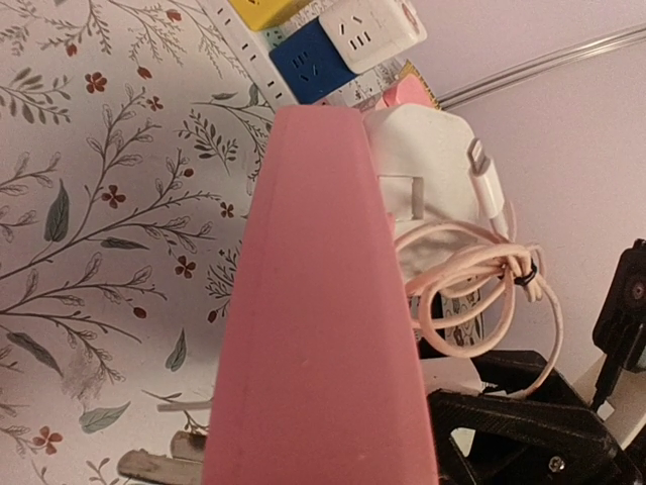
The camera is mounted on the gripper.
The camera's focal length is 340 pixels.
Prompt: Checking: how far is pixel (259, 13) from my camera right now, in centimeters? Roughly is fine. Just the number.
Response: 24

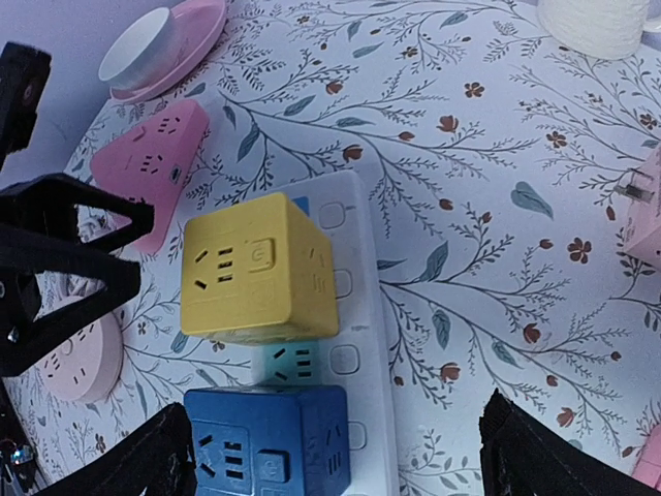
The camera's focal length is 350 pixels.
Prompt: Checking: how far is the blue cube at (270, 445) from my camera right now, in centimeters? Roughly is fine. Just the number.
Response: 12

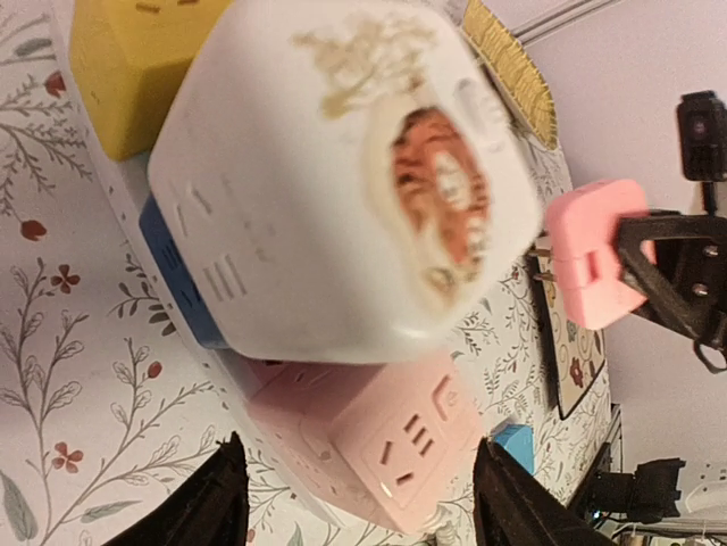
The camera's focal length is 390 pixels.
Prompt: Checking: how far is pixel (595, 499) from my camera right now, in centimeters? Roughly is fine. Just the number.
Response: 42

